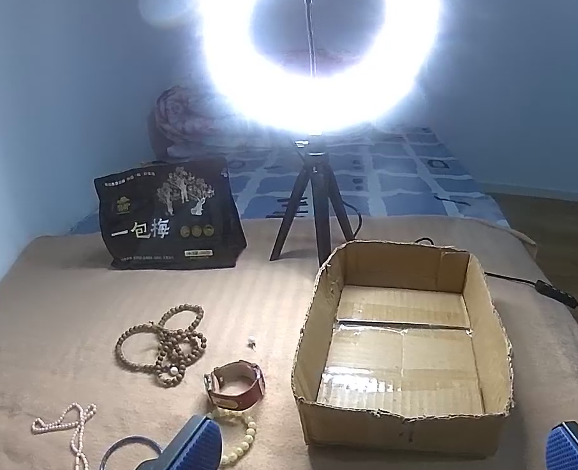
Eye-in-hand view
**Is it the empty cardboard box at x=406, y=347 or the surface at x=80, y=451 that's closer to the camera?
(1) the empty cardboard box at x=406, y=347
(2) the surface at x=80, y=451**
(2) the surface at x=80, y=451

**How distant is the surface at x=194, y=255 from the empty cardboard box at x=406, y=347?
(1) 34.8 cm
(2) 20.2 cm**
(1) 34.8 cm

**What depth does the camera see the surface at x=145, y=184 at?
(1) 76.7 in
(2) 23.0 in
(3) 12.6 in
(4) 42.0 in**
(2) 23.0 in

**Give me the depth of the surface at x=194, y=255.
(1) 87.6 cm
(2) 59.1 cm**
(2) 59.1 cm

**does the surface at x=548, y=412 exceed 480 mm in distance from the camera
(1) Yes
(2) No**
(2) No

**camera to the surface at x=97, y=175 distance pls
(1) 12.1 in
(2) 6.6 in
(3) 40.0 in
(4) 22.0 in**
(3) 40.0 in

